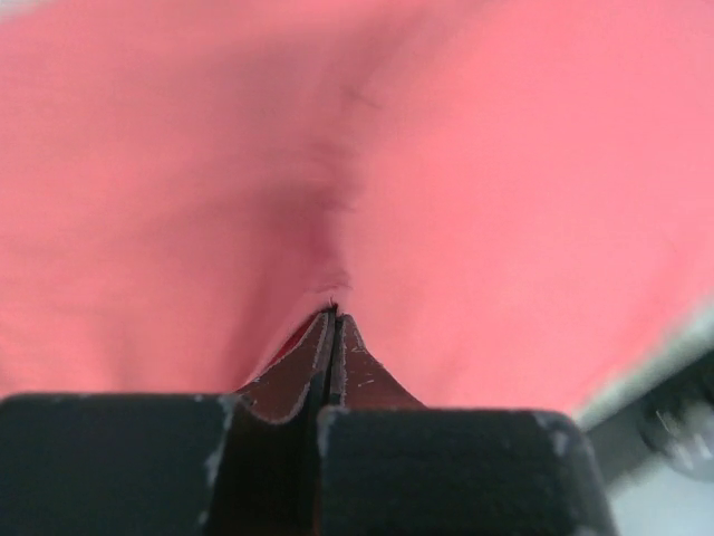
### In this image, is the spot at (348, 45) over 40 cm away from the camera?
Nope.

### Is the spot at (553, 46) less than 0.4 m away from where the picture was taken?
Yep.

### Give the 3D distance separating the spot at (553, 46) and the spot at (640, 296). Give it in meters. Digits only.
0.23

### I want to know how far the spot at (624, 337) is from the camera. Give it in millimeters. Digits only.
372

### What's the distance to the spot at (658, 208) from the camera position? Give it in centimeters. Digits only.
34

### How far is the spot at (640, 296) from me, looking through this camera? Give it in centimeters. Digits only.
36

